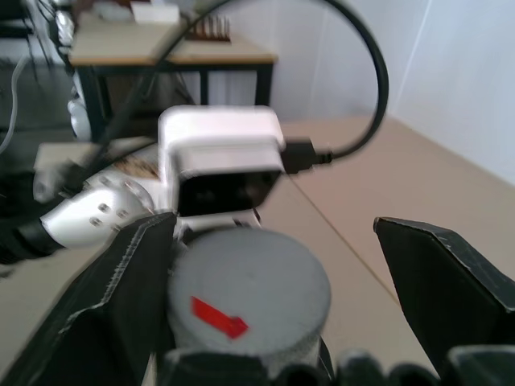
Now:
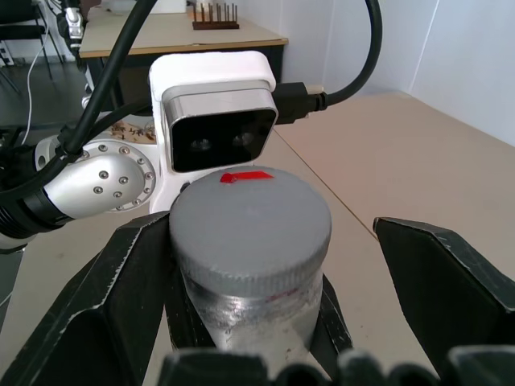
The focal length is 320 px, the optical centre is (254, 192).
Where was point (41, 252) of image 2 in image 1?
[26, 268]
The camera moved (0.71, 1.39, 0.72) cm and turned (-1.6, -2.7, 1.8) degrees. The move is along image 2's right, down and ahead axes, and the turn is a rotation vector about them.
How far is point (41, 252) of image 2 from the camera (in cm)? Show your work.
Match in image 1: (26, 268)
Lens distortion: small
Corrected for the turn = (26, 268) rotated by (1.6, 2.7, -1.8) degrees = (52, 263)
Shift in x = 52 - 41 = 11 px
Pixels from centre = 52 - 254 = -202 px
Depth = (focal length * move right - pixels from centre * move ahead) / shift = (320 * 0.71 - (-202) * 0.72) / 11 = (227.2 - (-145.44)) / 11 = 372.64 / 11 = 33.9 cm
